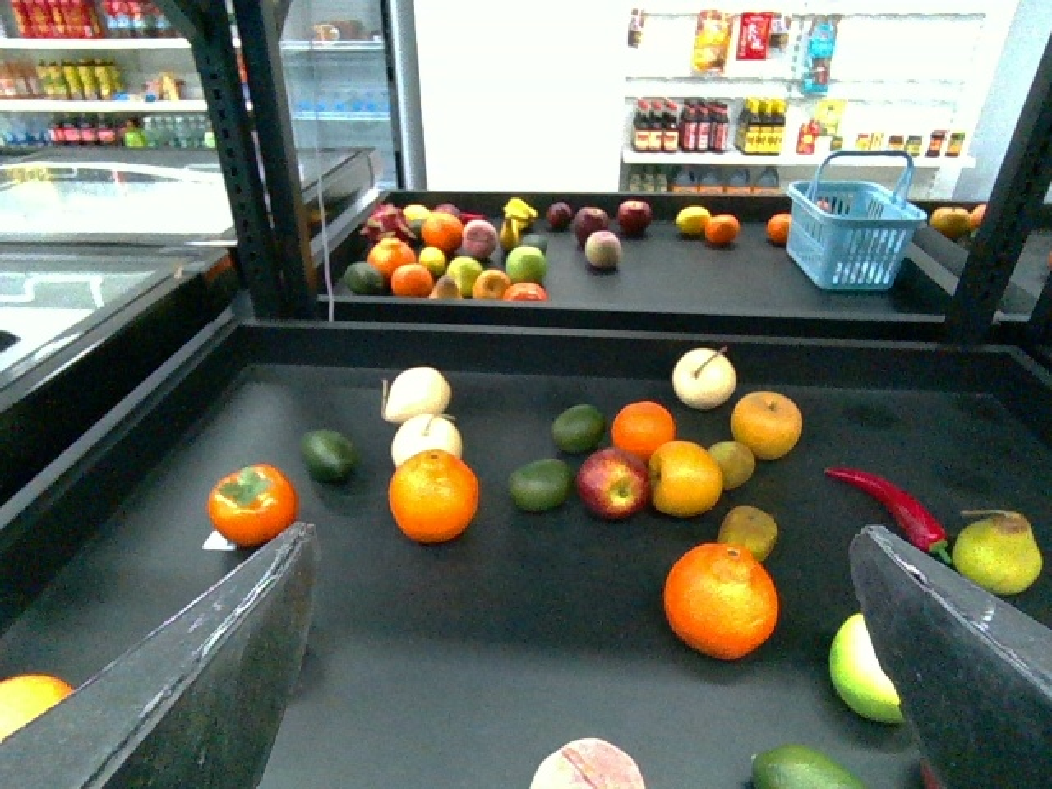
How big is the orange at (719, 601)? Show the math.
Real size ≈ 9.6 cm
Edges: (682, 639), (759, 563)
Apparent size = √((759 - 682)² + (639 - 563)²) = 108 px
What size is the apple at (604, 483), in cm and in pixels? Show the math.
Real size ≈ 8.1 cm
Edges: (576, 483), (648, 483)
Apparent size = 648 - 576 = 72 px
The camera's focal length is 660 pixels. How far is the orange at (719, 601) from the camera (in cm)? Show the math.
Distance = focal length · real size / apparent size = 660 · 9.6 / 108 = 58.7 cm
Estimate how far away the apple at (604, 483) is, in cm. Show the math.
Distance = focal length · real size / apparent size = 660 · 8.1 / 72 = 74.2 cm
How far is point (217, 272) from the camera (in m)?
1.08
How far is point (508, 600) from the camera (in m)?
0.65
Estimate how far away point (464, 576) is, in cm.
67.7
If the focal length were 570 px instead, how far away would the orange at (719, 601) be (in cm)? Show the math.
Distance = focal length · real size / apparent size = 570 · 9.6 / 108 = 50.7 cm
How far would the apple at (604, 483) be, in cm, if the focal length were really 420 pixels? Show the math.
Distance = focal length · real size / apparent size = 420 · 8.1 / 72 = 47.2 cm
